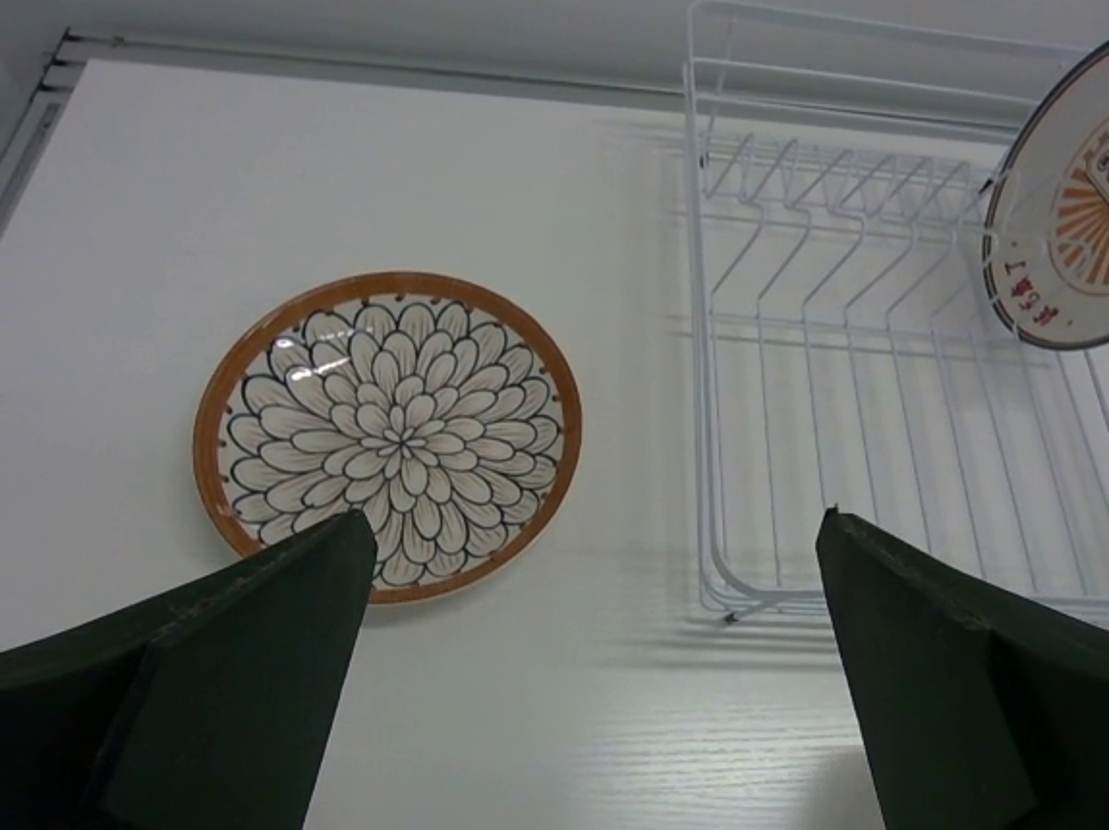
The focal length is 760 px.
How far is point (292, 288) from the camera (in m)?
0.48
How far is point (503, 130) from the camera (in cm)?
58.2
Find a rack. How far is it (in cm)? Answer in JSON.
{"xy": [864, 383], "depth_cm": 50.5}
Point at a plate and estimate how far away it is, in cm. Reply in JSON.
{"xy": [406, 398], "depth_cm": 44.7}
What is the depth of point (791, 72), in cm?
63.5
